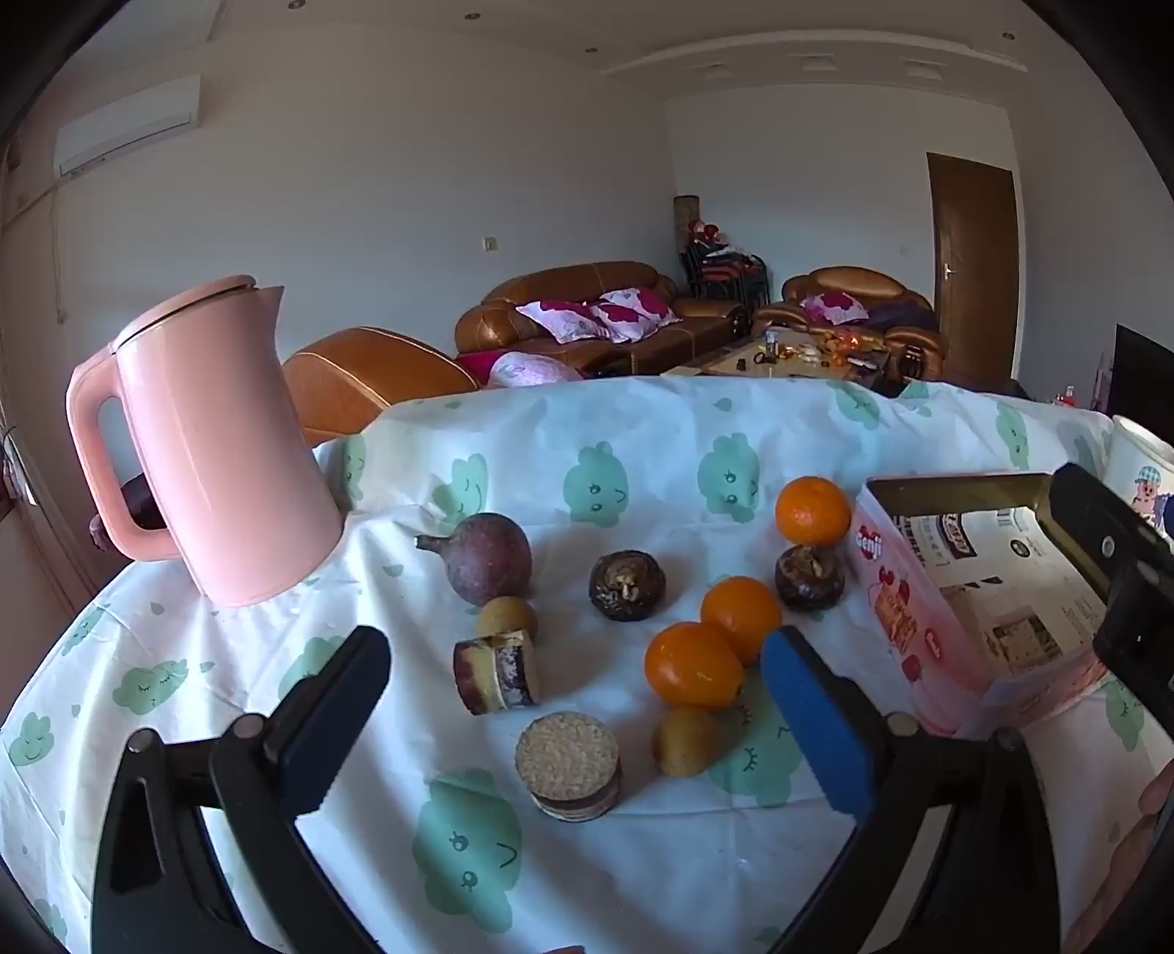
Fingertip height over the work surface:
7 cm.
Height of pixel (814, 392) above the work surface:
6 cm.
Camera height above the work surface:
16 cm.
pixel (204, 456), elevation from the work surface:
10 cm.
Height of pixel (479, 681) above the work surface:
2 cm.
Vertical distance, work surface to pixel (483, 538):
4 cm.
